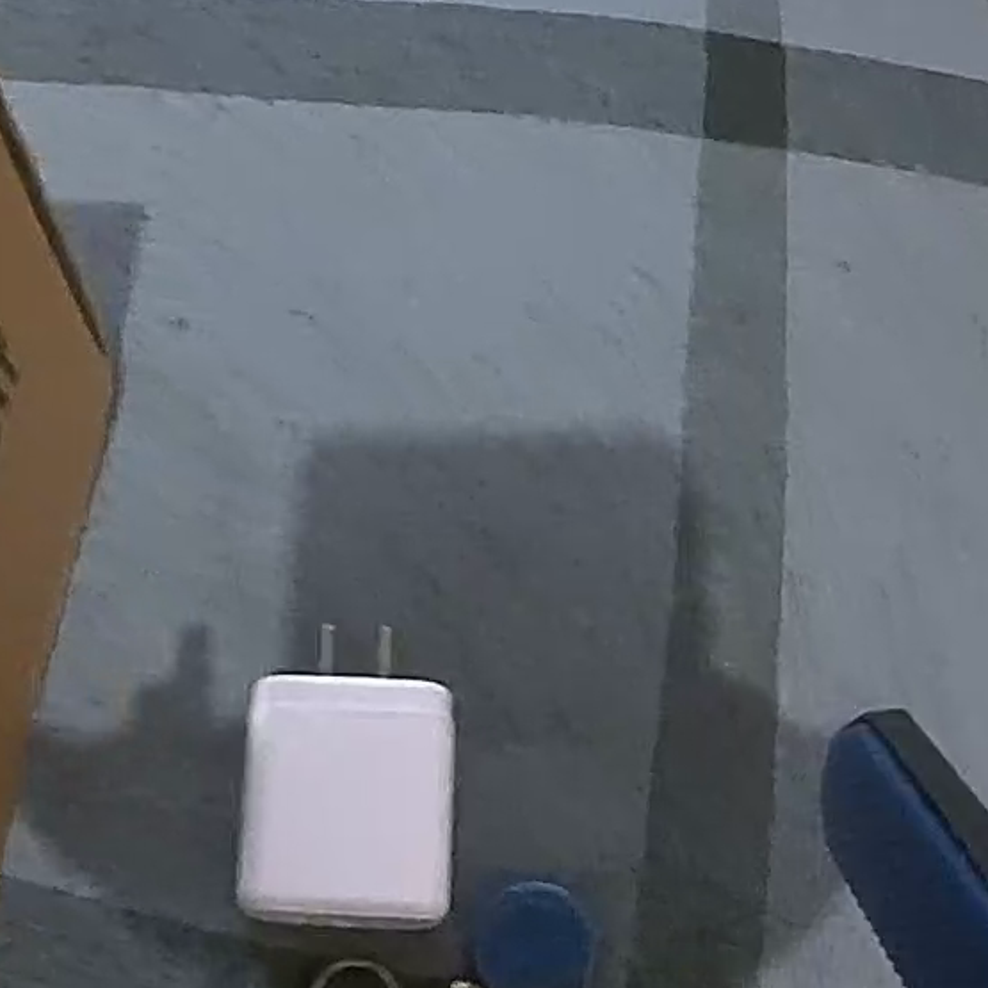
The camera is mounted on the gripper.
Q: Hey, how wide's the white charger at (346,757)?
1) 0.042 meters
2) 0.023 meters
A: 1
